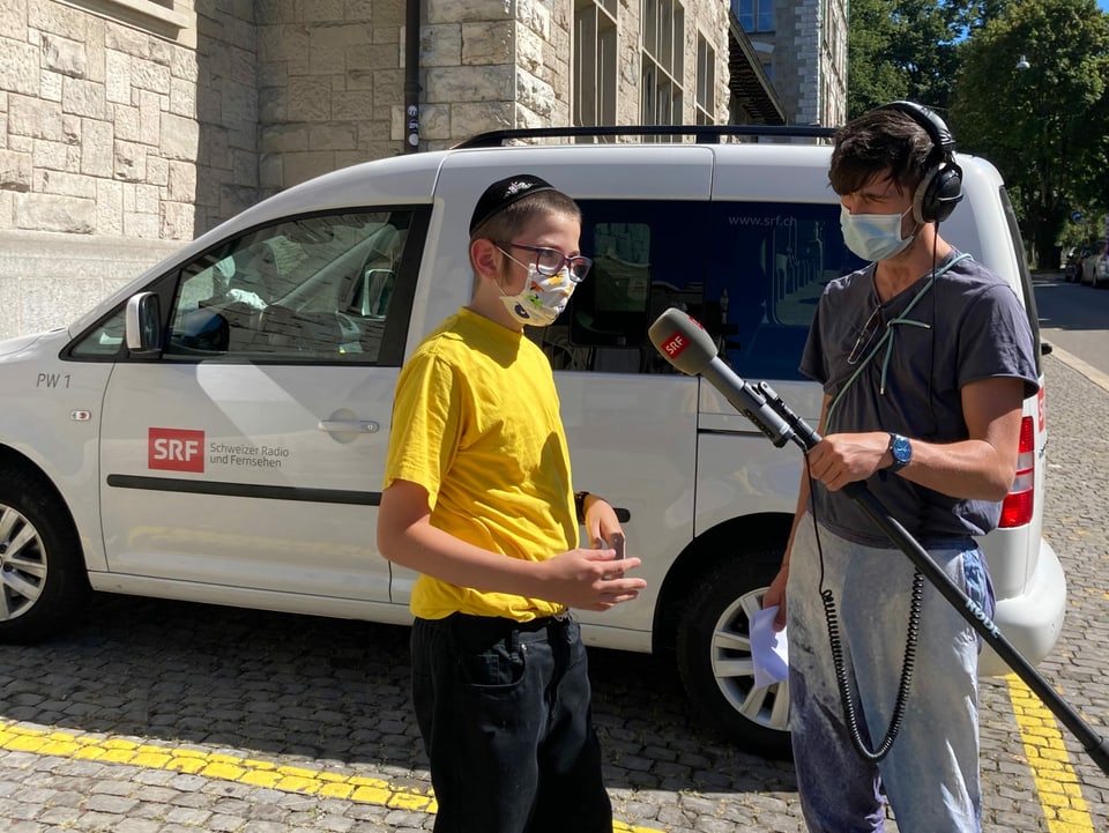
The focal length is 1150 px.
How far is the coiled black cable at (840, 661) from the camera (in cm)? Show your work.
Edge pixels: (831, 591), (859, 757)
Actual size ≈ 33.5 cm
Size in pixels = √((859 - 831)² + (757 - 591)²) = 168 px
Depth = focal length × actual size / size in pixels = 1150 × 33.5 / 168 = 229.3 cm
